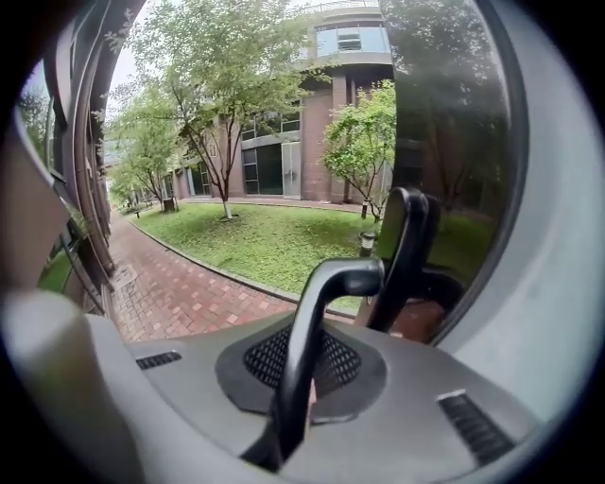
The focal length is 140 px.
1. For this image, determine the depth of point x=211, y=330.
From the viewpoint of this photo, point x=211, y=330 is 41.2 inches away.
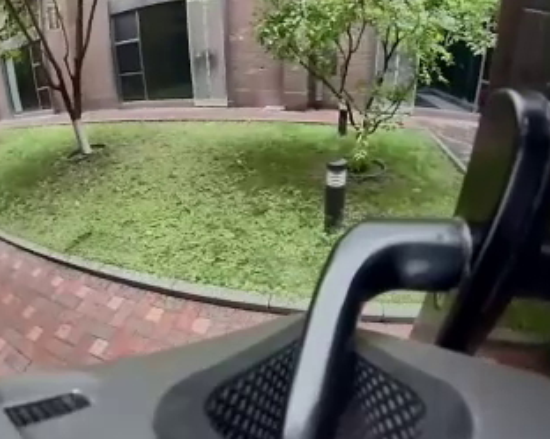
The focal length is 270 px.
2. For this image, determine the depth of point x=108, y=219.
From the viewpoint of this photo, point x=108, y=219 is 86.9 inches away.
